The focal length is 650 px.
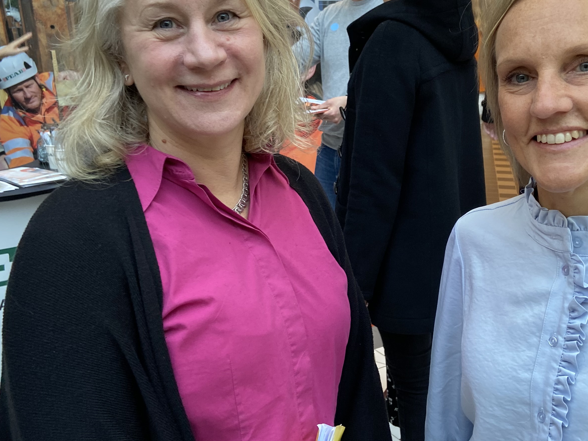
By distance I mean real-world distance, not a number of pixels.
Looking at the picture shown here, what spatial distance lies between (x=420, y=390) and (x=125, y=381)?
4.63ft

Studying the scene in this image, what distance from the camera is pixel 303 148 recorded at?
1.37m

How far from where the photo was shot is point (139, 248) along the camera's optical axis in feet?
3.09

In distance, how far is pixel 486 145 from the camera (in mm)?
7586

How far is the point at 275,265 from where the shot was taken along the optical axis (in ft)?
3.54

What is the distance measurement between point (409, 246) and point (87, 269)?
127 cm

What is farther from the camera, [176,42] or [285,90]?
[285,90]

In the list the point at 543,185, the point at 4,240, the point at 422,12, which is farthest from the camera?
the point at 4,240

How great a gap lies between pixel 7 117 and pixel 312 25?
2.07 metres

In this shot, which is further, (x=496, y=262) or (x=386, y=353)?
(x=386, y=353)

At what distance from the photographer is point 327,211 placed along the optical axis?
1282 mm

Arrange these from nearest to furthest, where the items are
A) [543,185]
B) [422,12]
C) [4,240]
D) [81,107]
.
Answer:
[543,185] → [81,107] → [422,12] → [4,240]

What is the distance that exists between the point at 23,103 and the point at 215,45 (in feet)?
11.7

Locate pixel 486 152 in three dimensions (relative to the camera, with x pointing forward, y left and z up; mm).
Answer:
(7448, -2279, 797)

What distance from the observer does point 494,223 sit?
3.48ft

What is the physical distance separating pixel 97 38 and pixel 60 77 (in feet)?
4.68

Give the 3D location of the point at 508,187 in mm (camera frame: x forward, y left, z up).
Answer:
(6297, -2145, 330)

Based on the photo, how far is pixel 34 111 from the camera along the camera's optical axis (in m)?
4.23

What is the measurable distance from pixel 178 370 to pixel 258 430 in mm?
169

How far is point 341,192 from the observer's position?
7.15 ft

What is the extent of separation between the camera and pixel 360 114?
1901 mm

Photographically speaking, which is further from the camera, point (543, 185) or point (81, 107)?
point (81, 107)

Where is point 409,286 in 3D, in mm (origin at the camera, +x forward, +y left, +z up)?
(2004, -359, -202)
